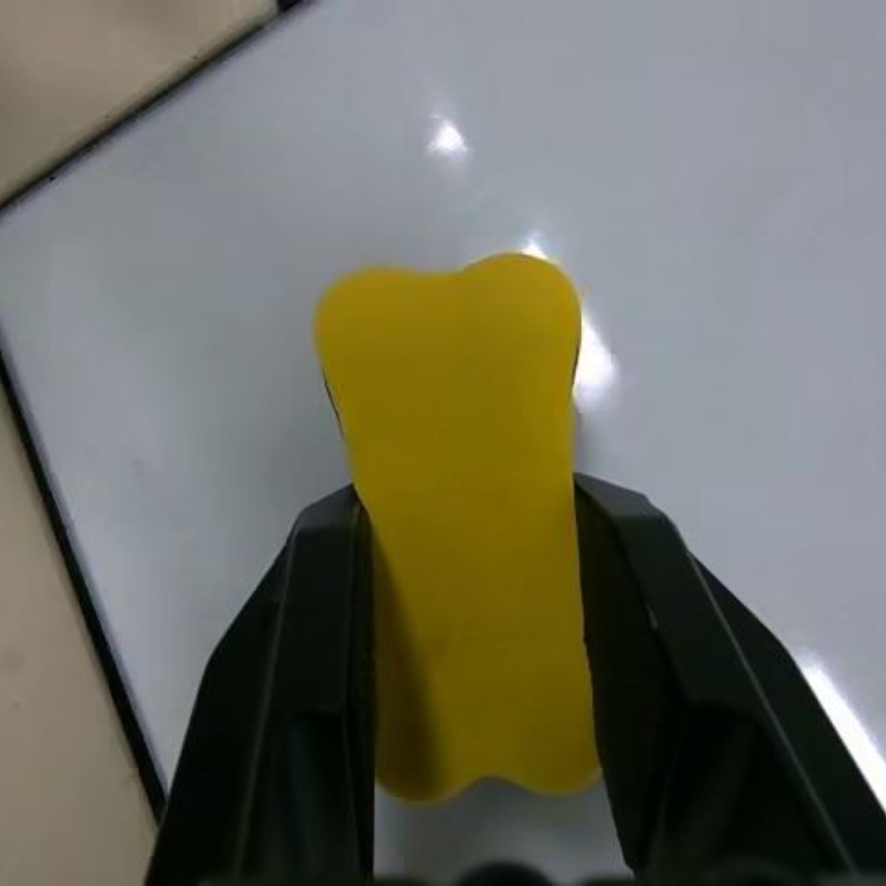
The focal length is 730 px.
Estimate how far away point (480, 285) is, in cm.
9.5
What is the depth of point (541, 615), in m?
0.09
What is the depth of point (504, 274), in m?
0.10
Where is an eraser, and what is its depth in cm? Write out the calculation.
Location: (454, 556)
Edge pixels: (444, 273), (479, 779)
Size in pixels = √((479 - 444)² + (779 - 273)²) = 507 px
True size ≈ 6.4 cm
Distance from the camera = focal length × true size / size in pixels = 730 × 6.4 / 507 = 9.2 cm
